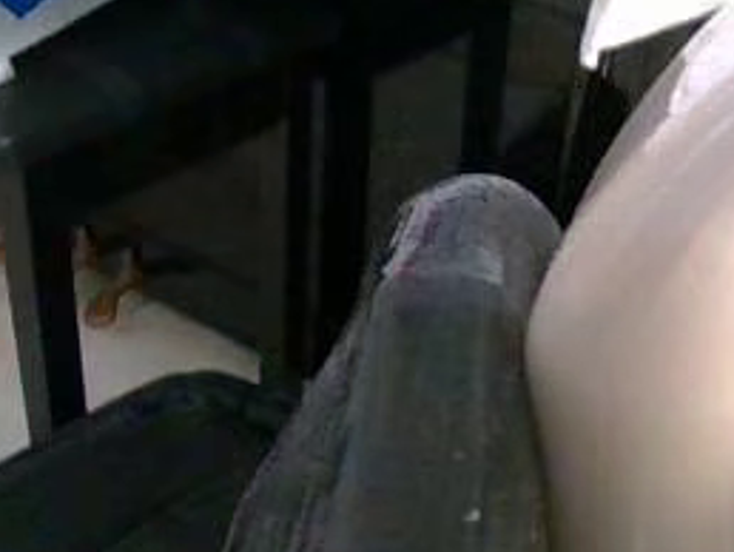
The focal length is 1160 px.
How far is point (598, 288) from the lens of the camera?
6.2cm

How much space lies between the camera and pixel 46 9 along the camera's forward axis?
79.2 cm

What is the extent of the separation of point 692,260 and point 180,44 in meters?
0.81

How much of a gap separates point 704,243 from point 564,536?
2.3cm

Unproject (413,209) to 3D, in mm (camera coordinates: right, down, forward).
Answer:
(4, -5, 85)

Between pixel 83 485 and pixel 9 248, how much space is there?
0.17 meters

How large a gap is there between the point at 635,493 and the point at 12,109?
29.20 inches

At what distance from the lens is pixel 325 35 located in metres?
0.91

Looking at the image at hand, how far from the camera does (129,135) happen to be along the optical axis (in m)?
0.81

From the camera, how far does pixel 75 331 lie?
87.1 cm

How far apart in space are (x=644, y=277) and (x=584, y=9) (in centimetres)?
45.7

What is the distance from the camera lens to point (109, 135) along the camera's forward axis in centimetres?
79.9

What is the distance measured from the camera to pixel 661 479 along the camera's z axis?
0.07m

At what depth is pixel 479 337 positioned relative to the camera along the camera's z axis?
0.218ft

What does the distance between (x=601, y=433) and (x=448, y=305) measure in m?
0.01

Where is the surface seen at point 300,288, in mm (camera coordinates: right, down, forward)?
(-56, 10, 1039)

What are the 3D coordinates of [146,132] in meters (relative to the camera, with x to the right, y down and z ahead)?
(-0.150, -0.100, 0.824)

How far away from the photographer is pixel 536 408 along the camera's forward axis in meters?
0.07
